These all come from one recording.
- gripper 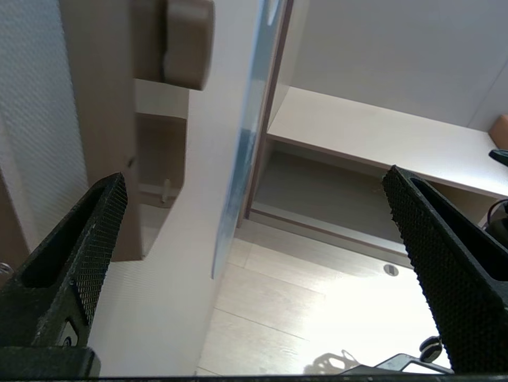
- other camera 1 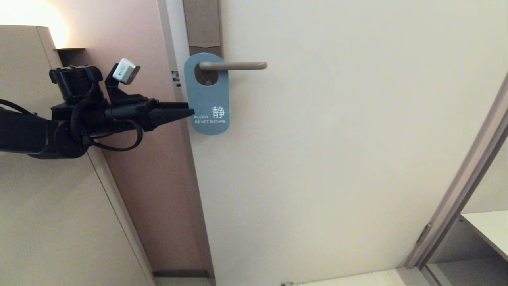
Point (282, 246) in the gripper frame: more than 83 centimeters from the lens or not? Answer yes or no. yes
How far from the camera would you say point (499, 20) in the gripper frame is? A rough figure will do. about 122 centimeters
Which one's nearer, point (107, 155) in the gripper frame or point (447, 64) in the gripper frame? point (107, 155) in the gripper frame
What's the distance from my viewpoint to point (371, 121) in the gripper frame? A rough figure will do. about 138 centimeters
